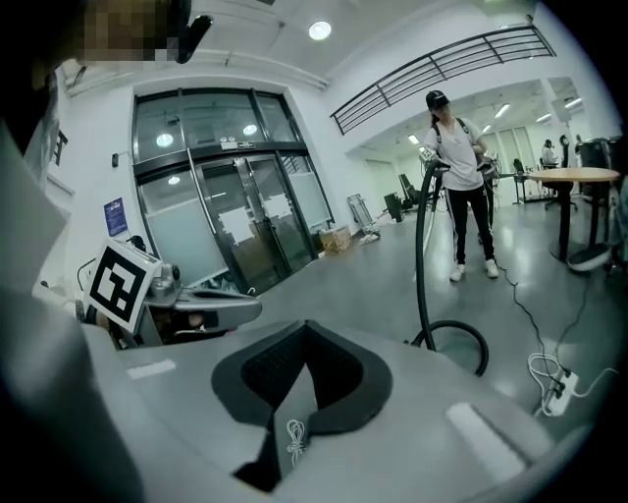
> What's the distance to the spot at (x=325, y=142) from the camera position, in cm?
325.1 centimeters
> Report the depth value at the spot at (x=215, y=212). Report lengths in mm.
2035 millimeters
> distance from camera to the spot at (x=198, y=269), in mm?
1883 millimeters
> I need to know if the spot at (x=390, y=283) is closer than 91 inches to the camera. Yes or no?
yes
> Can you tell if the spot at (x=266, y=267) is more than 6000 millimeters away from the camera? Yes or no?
no
